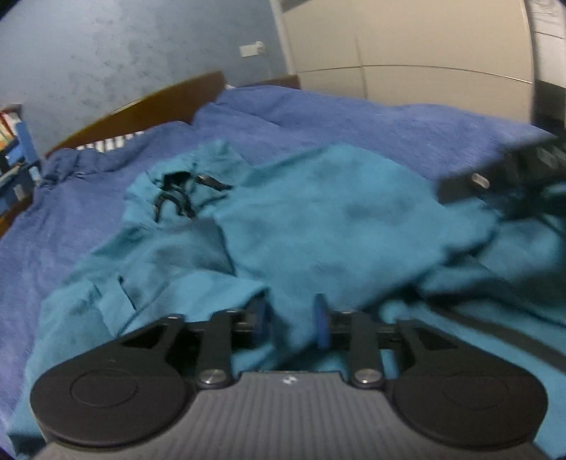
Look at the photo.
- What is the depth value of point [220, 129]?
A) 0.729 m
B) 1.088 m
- B
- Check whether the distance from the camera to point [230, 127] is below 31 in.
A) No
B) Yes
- A
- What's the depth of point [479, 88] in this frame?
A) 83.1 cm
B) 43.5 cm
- A
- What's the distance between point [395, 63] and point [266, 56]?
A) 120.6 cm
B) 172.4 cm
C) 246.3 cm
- A
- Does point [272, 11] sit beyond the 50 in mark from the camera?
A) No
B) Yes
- B
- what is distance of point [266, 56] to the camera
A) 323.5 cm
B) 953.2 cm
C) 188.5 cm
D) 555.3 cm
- C
